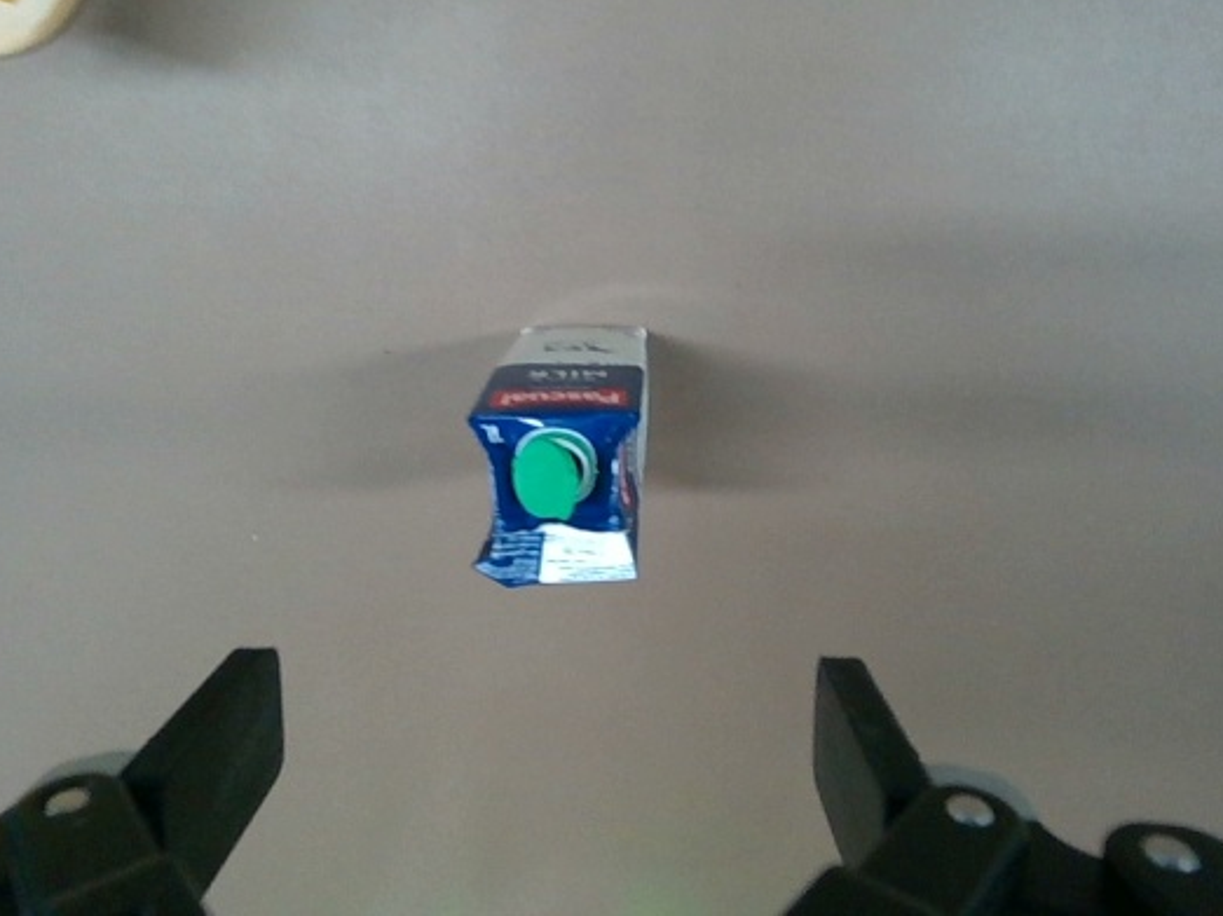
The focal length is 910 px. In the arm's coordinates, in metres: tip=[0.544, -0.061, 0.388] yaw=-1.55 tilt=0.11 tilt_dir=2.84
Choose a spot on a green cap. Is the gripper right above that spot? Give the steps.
Green cap: pixel (556, 460)
Going straight down, the gripper lands at: (599, 418)
Gap right in the image ≈ -0.016 m
Gap up in the image ≈ -0.012 m
Image right, in the arm's axes = (cos(yaw), sin(yaw)) = (cos(-1.55), sin(-1.55)) = (0.021, -1.000)
Image up, in the arm's axes = (-sin(yaw), cos(yaw)) = (1.000, 0.021)
Move = gap right · image right + gap up · image up = -0.016 · (0.021, -1.000) + (-0.012) · (1.000, 0.021) = (-0.012, 0.016) m
Target = tip + move = (0.544, -0.061) + (-0.012, 0.016) = (0.532, -0.045) m
Distance to move = √((-0.012)² + 0.016²) = 0.02000 m
Lined up (within 0.02 m)? 0.02000 ≥ 0.02, so no
